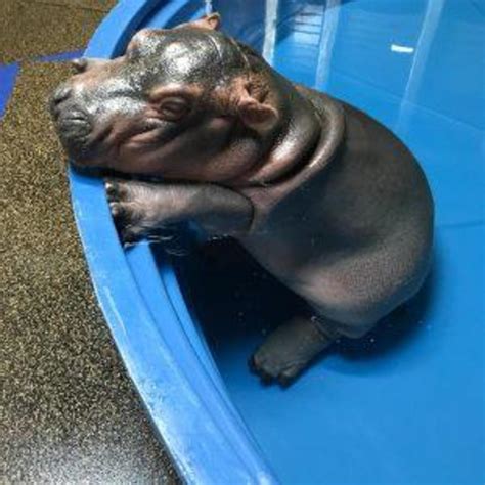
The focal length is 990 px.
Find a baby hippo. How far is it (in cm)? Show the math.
Position in the image: (257, 177)
Endpoints: (79, 60), (416, 291)
Size in pixels = sqrt((416 - 79)^2 + (291 - 60)^2) = 409 px
Real size: about 68.0 cm
Distance = focal length * real size / size in pixels = 990 * 68.0 / 409 = 164.6 cm
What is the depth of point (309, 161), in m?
1.663
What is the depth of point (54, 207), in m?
2.391
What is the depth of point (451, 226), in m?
2.347
